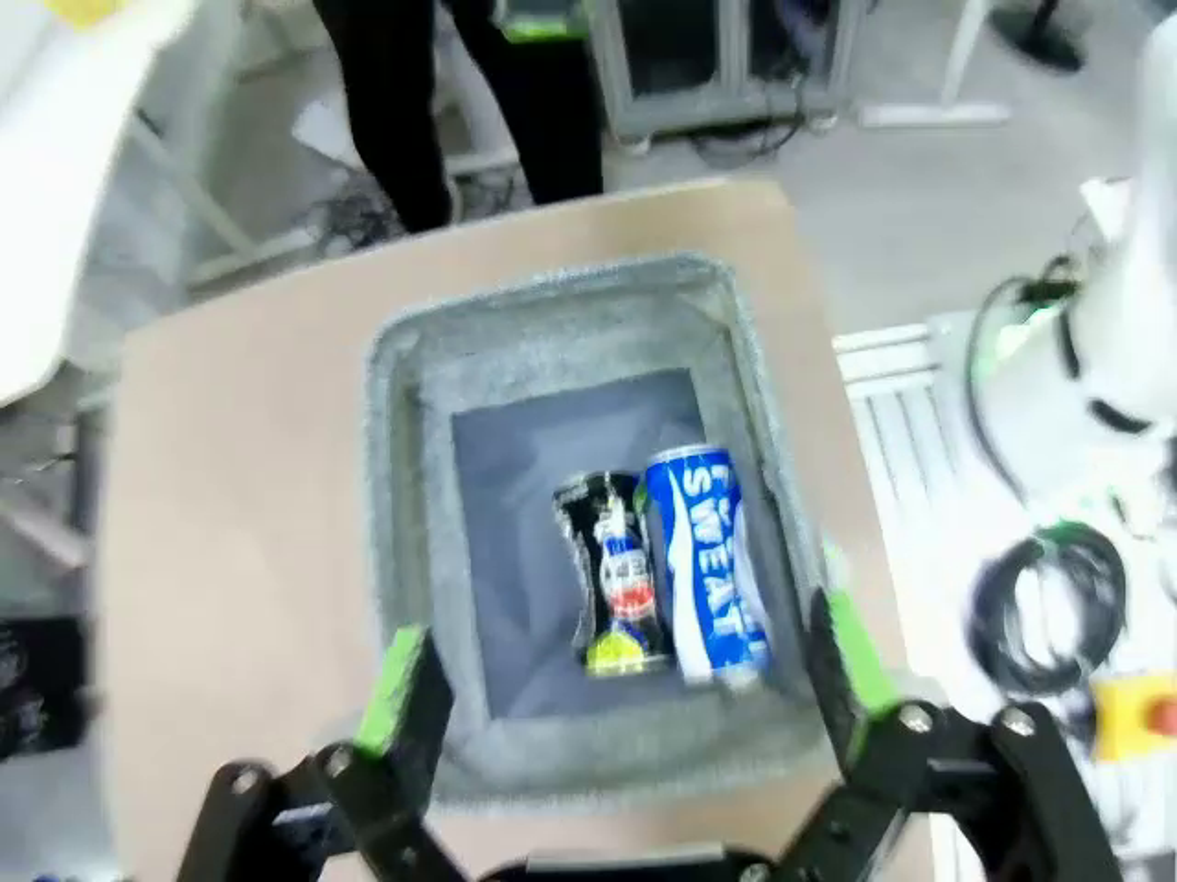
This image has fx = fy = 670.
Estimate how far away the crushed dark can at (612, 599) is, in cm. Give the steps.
Physical span ~ 10.9 cm
Edge pixels: (589, 475), (627, 674)
Span in the image = sqrt((627 - 589)**2 + (674 - 475)**2) = 203 px
Depth = focal length * physical span / span in the image = 670 * 10.9 / 203 = 36.0 cm
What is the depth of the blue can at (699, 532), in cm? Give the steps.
Physical span ~ 12.9 cm
Edge pixels: (682, 447), (731, 684)
Span in the image = sqrt((731 - 682)**2 + (684 - 447)**2) = 242 px
Depth = focal length * physical span / span in the image = 670 * 12.9 / 242 = 35.7 cm
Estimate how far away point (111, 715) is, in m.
0.412
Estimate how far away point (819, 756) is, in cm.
27.2
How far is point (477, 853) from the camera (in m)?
0.356
